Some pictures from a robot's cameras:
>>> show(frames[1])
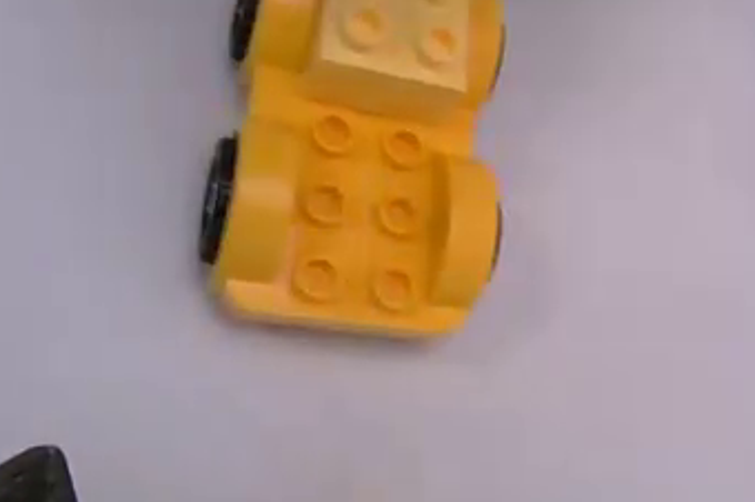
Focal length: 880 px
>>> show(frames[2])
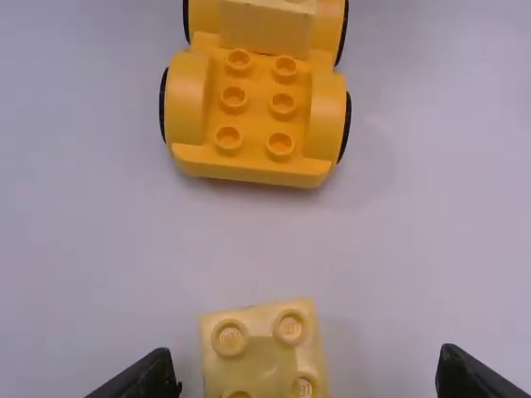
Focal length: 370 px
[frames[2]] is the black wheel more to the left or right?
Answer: right
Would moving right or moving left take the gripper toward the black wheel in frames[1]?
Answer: left
